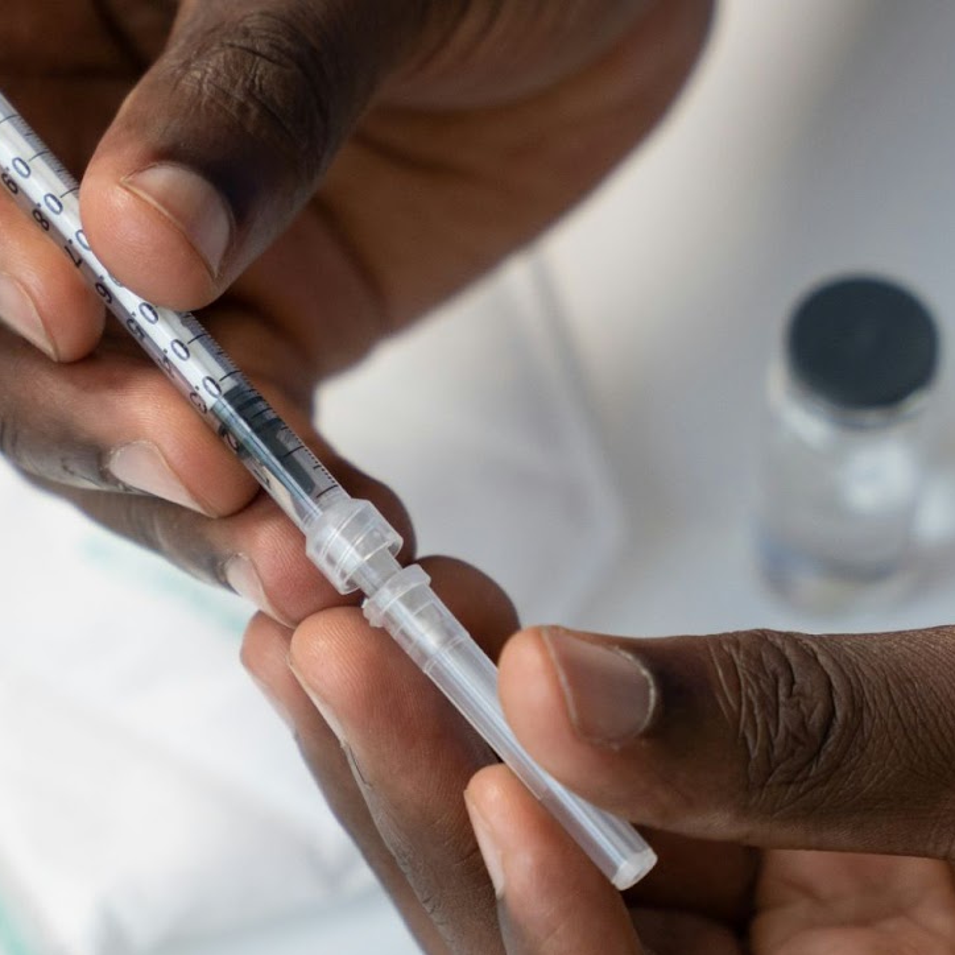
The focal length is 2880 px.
**Could you estimate how far the glass vaccine vial at pixel x=847, y=446 is from the camera in centimeters?**
38.2 centimeters

**Any idea how wide the glass vaccine vial at pixel x=847, y=446 is in centimeters?**
2.1 centimeters

**The vial rubber cap at pixel x=862, y=344 width in centimeters?**
2.0 centimeters

**I want to know how far the vial rubber cap at pixel x=862, y=344 is from the camera. (in centimeters)**
37.6 centimeters

